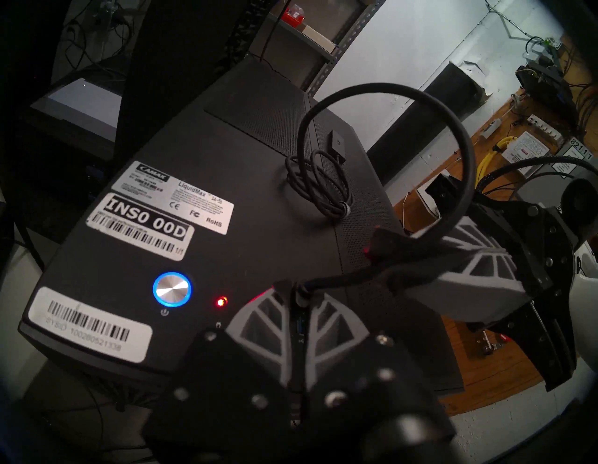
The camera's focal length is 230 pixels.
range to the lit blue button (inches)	4
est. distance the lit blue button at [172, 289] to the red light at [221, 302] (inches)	1
